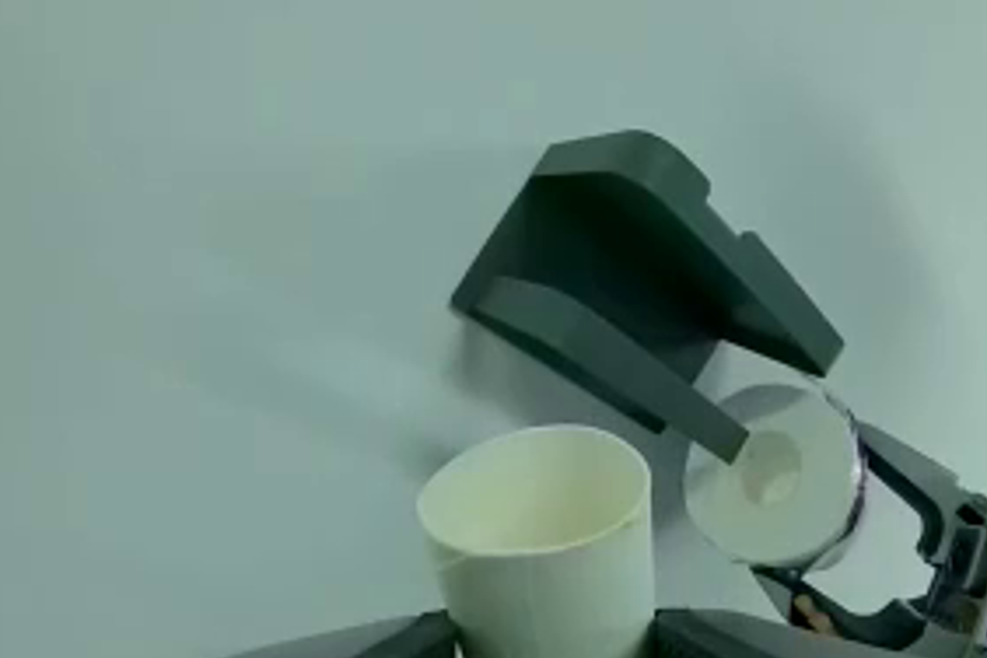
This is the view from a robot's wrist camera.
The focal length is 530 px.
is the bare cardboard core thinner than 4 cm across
No.
